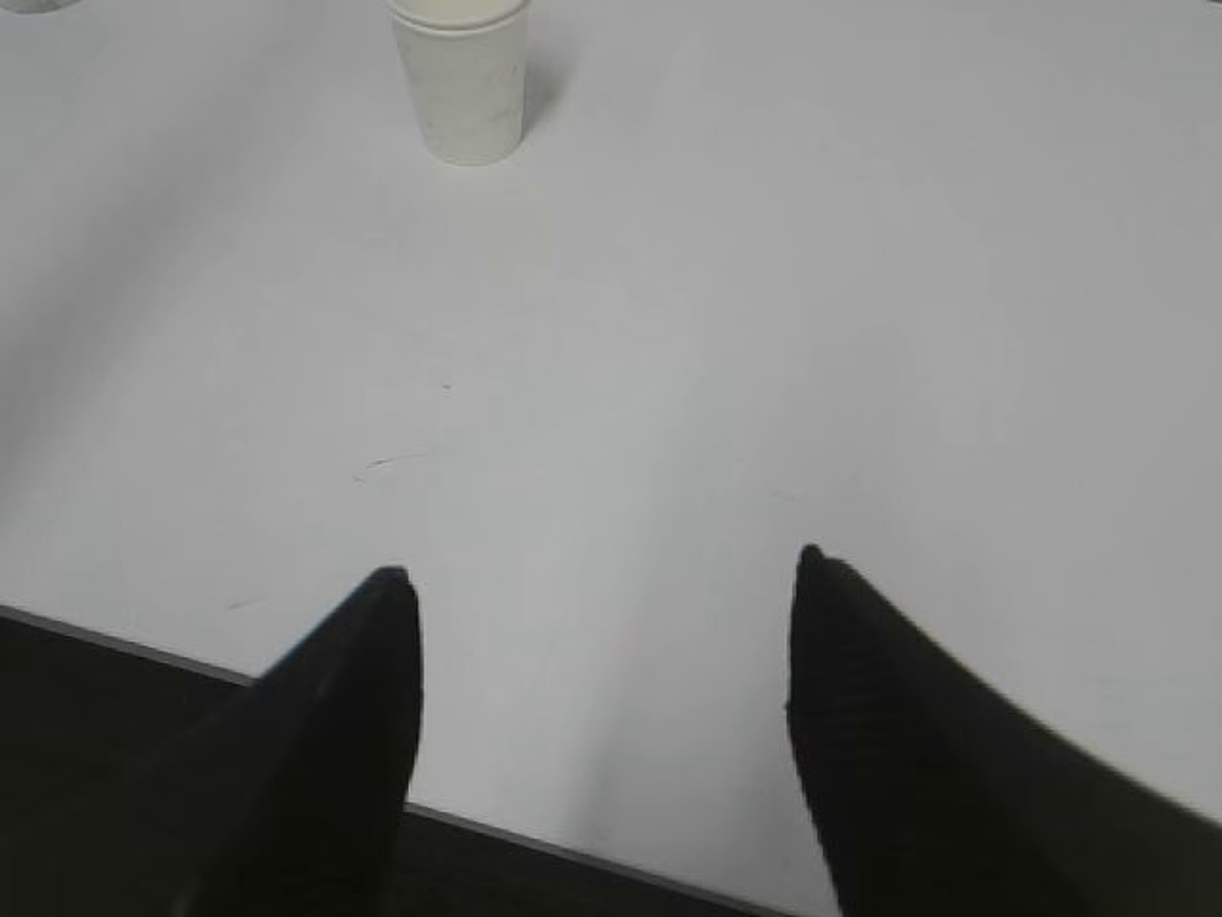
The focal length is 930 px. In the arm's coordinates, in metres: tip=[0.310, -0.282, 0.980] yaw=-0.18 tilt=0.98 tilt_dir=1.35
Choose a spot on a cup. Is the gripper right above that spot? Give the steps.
Cup: pixel (461, 73)
Spot straight below the gripper: (560, 853)
Offset right in the picture ≈ -0.052 m
Offset up in the picture ≈ 0.328 m
Picture right, in the arm's axes = (cos(yaw), sin(yaw)) = (cos(-0.18), sin(-0.18)) = (0.984, -0.179)
Picture up, in the arm's axes = (-sin(yaw), cos(yaw)) = (0.179, 0.984)
Move = offset right × picture right + offset up × picture up = -0.052 × (0.984, -0.179) + 0.328 × (0.179, 0.984) = (0.008, 0.332) m
New position = tip + move = (0.310, -0.282) + (0.008, 0.332) = (0.318, 0.050) m
Length of the move = √(0.008² + 0.332²) = 0.332 m
Lined up (within 0.02 m)? 0.332 ≥ 0.02, so no
